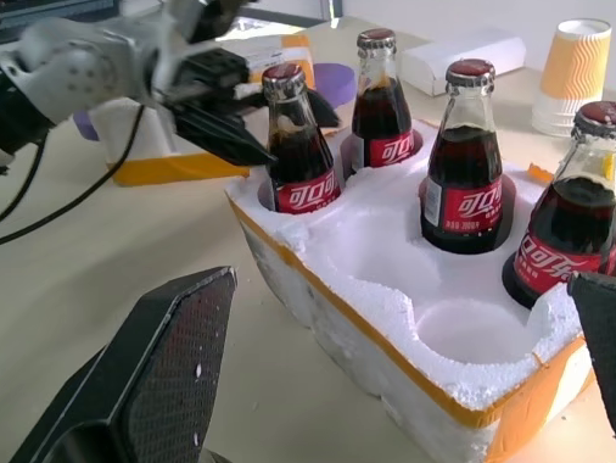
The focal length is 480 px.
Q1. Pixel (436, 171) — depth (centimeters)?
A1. ~31 centimeters

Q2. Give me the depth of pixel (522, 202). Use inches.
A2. ~12 inches

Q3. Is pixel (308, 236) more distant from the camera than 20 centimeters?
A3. yes

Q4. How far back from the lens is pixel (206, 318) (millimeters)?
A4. ~85 millimeters

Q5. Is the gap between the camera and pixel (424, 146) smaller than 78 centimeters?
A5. yes

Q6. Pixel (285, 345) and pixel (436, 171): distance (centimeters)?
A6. ~17 centimeters

